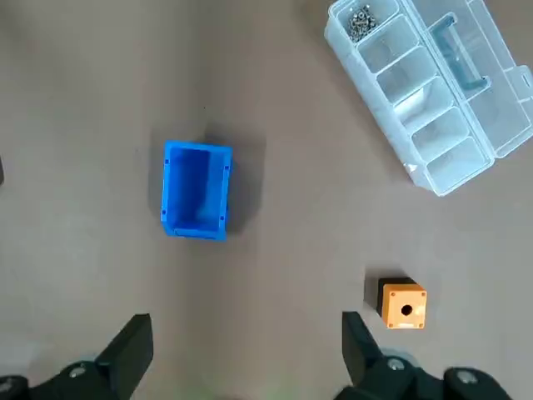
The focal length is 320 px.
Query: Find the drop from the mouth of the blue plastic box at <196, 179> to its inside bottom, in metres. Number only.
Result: 0.076
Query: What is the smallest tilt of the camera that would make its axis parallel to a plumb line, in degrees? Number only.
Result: 9
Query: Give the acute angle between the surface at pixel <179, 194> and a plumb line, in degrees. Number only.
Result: 10
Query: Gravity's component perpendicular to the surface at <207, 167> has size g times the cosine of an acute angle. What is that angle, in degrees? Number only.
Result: 1
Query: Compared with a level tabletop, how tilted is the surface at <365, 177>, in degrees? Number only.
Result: 0
